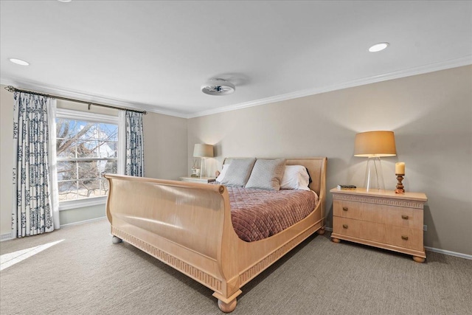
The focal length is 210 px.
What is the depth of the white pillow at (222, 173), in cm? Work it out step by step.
Opposite edges: (227, 163), (217, 182)
Real span ≈ 40.3 cm
Span in the image = √((227 − 217)² + (182 − 163)²) = 21 px
Distance = focal length × real span / span in the image = 210 × 40.3 / 21 = 403.0 cm
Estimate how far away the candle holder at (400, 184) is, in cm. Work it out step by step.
Opposite edges: (400, 174), (400, 193)
Real span ≈ 23.7 cm
Span in the image = 193 − 174 = 19 px
Distance = focal length × real span / span in the image = 210 × 23.7 / 19 = 261.9 cm
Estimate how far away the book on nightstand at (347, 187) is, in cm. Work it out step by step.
Opposite edges: (337, 187), (356, 187)
Real span ≈ 26.4 cm
Span in the image = 356 − 337 = 19 px
Distance = focal length × real span / span in the image = 210 × 26.4 / 19 = 291.8 cm
